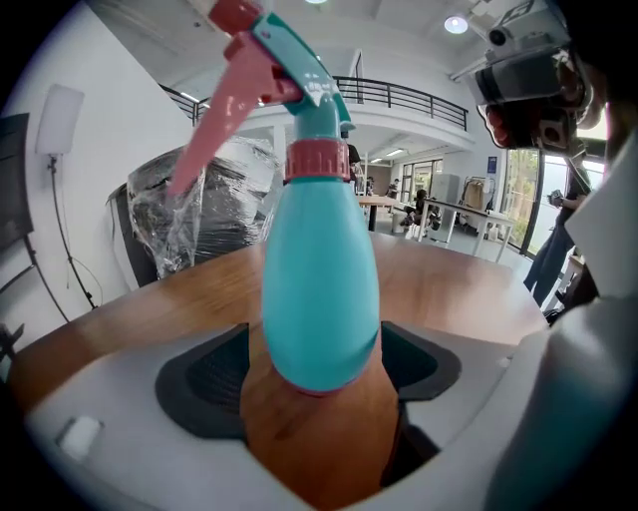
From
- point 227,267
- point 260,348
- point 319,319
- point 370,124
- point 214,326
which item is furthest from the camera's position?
point 370,124

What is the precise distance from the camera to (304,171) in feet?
0.22

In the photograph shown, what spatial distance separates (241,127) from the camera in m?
2.73

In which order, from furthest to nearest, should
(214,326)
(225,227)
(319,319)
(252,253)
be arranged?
(225,227), (252,253), (214,326), (319,319)

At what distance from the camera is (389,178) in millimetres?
4508

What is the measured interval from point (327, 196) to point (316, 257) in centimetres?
2.9

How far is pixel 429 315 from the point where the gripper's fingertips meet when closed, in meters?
0.13

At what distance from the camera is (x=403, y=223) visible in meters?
2.96

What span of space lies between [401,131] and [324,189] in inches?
168.63

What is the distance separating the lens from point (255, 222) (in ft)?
1.56

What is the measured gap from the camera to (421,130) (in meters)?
2.59

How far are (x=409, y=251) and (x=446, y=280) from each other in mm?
120

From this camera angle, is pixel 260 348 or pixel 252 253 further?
pixel 252 253

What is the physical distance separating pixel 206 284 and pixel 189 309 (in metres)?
0.05

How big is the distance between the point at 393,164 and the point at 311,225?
5.71m

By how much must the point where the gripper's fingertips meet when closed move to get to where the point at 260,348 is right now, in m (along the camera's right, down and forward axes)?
(-0.060, 0.035, 0.006)

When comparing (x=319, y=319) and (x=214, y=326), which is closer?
(x=319, y=319)

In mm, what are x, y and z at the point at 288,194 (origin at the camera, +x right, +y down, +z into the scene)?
(-15, -28, 70)

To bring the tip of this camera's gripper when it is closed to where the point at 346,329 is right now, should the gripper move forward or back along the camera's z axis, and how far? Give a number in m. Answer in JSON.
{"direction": "back", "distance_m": 0.046}

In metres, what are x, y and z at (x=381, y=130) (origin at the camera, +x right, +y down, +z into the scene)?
(1.510, -2.906, 2.918)

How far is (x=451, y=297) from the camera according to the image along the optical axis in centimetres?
17.0

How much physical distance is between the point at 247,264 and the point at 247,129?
13.515ft

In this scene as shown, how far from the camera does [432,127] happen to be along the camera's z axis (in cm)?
250.3

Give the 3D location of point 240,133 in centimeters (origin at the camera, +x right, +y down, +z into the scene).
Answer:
(-192.5, -289.7, 292.0)

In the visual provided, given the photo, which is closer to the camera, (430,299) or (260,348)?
(260,348)

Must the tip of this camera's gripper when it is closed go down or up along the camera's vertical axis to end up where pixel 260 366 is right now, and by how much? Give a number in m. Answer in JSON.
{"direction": "down", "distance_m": 0.041}

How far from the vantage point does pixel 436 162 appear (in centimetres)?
338.3
